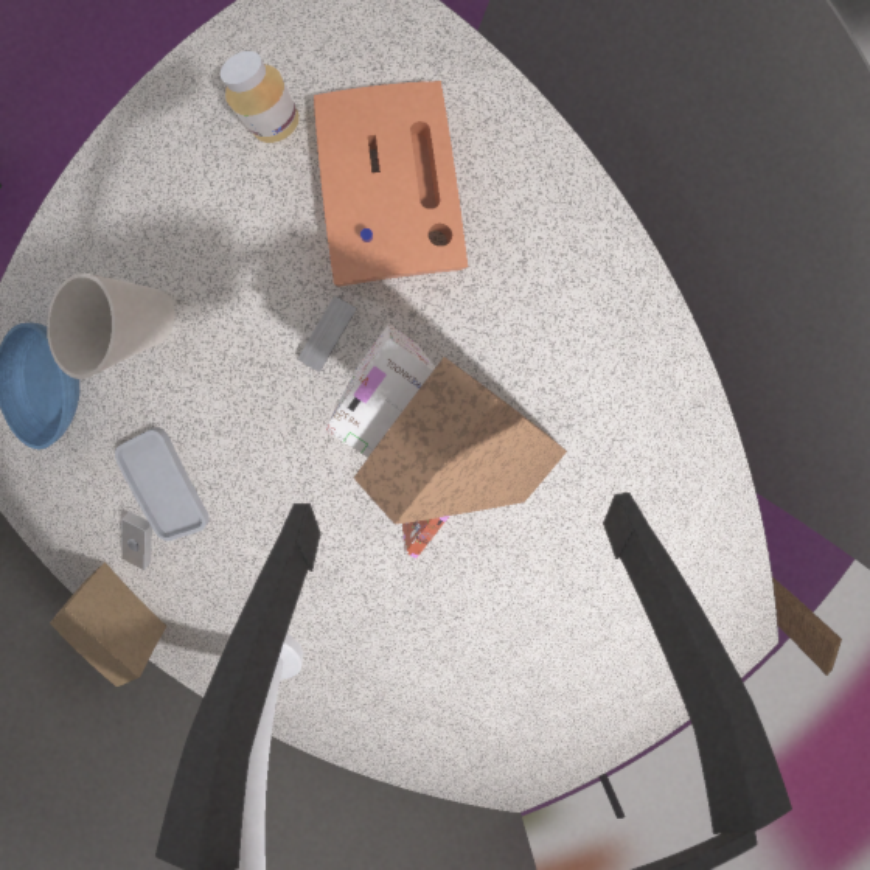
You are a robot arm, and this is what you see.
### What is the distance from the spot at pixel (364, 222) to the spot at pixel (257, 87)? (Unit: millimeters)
138

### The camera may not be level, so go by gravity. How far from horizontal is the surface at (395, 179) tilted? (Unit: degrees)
0

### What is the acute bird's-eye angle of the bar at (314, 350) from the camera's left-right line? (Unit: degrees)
57

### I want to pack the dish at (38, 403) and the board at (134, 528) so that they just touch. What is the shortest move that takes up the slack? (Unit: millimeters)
113

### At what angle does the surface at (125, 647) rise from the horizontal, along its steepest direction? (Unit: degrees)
90

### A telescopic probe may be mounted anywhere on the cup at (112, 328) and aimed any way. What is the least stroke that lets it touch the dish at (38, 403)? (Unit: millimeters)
69

